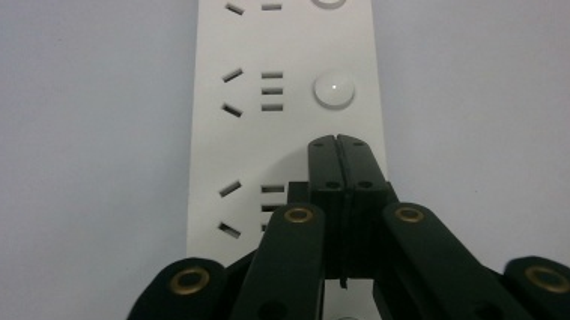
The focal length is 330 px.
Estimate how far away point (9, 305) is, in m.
0.130
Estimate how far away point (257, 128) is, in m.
0.117
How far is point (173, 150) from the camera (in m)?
0.144
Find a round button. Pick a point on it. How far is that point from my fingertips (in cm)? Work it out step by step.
Where the fingertips would meet: at (342, 186), depth ≈ 11.2 cm
Round button: at (334, 87), depth ≈ 11.9 cm
Forward = object depth - fingertip depth = 11.9 - 11.2 = 0.7 cm
Right of the fingertips ≈ -0.2 cm
Down from the fingertips ≈ -3.6 cm
Total distance = √(forward² + right² + down²) = √(0.7² + (-0.2)² + (-3.6)²) = 3.7 cm
